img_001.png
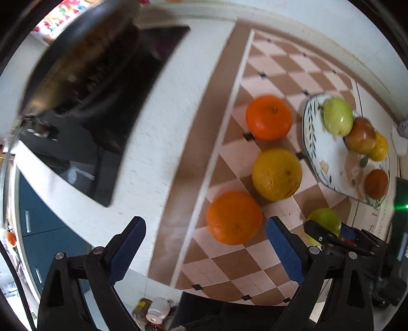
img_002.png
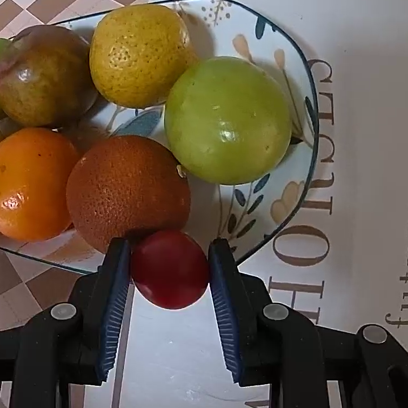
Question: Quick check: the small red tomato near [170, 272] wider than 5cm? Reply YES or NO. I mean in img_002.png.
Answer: NO

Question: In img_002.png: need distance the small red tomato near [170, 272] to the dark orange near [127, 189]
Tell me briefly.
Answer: roughly 3.8cm

